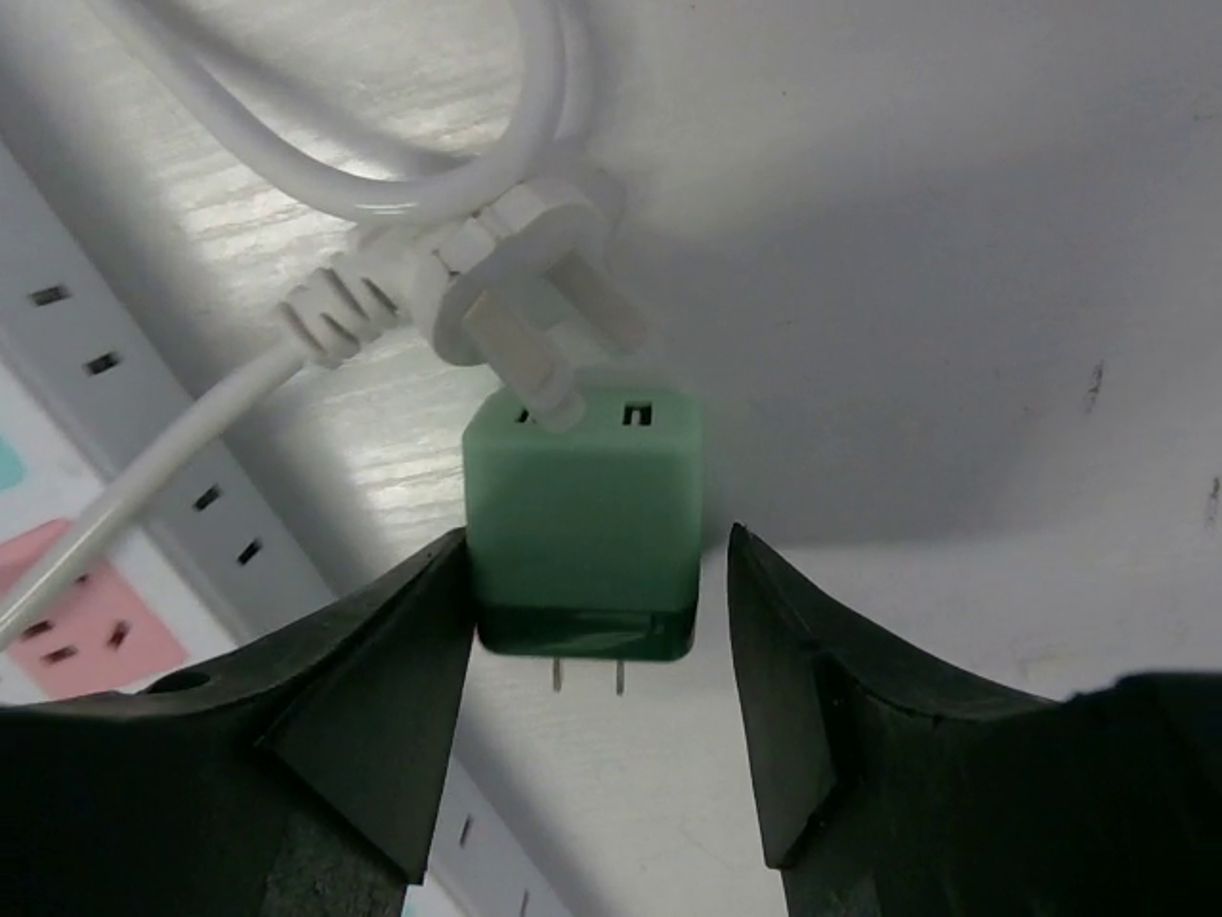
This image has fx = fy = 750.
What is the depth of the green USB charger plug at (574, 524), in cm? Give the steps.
Physical size ≈ 3.9 cm
Endpoints: (468, 524), (701, 524)
Size in pixels = 701 − 468 = 233 px
Distance = focal length × physical size / size in pixels = 750 × 3.9 / 233 = 12.6 cm
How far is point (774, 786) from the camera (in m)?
0.099
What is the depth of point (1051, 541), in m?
0.150
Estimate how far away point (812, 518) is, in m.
0.151
